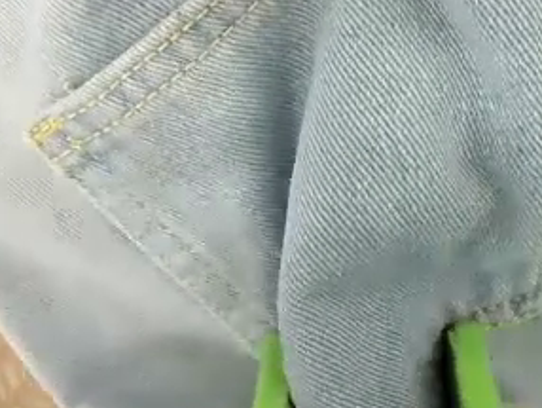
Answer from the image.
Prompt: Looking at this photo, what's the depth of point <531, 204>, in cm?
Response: 12.1 cm

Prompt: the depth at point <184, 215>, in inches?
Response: 5.2 in

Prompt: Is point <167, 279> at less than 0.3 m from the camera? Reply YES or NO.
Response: YES

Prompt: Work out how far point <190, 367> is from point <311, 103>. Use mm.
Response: 71 mm

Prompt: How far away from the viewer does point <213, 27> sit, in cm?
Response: 11.3 cm

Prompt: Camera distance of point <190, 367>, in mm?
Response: 154 mm

